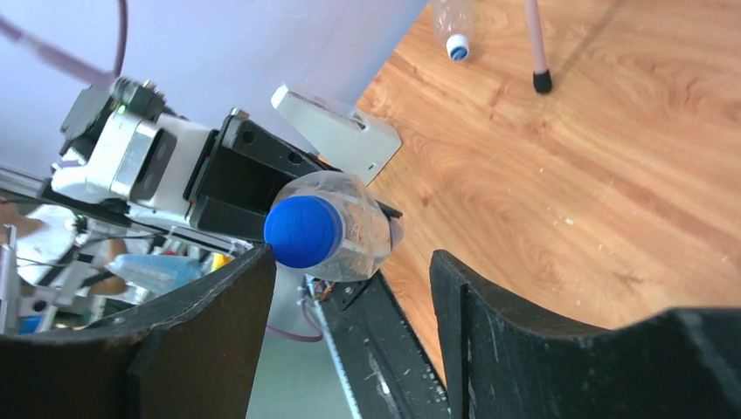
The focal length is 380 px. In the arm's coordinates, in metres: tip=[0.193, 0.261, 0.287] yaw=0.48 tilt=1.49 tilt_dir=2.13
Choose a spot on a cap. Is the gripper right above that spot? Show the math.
Cap: pixel (301, 231)
Spot straight below the gripper: (595, 354)
Error right in the picture: about -0.010 m
Error up in the picture: about 0.006 m
Picture right, in the arm's axes = (cos(yaw), sin(yaw)) = (cos(0.48), sin(0.48)) = (0.887, 0.462)
Picture up, in the arm's axes = (-sin(yaw), cos(yaw)) = (-0.462, 0.887)
Move = error right * picture right + error up * picture up = -0.010 * (0.887, 0.462) + 0.006 * (-0.462, 0.887) = (-0.012, 0.001) m
New position = tip + move = (0.193, 0.261) + (-0.012, 0.001) = (0.181, 0.262) m
Distance to move = sqrt((-0.012)^2 + 0.001^2) = 0.012 m
Lined up (within 0.02 m)? 0.012 < 0.02, so yes
